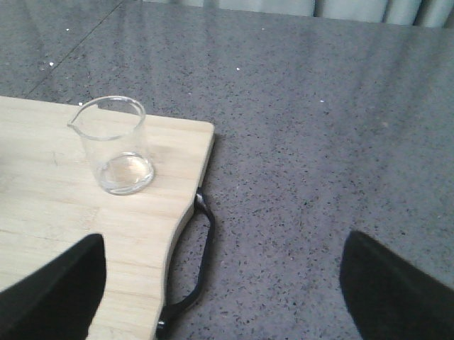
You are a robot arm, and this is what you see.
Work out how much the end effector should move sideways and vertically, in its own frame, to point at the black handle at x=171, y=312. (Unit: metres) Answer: 0.035 m to the left; 0.087 m down
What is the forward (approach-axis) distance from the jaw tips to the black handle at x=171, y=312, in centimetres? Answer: approx. 6.7 cm
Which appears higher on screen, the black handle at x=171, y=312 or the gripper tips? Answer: the gripper tips
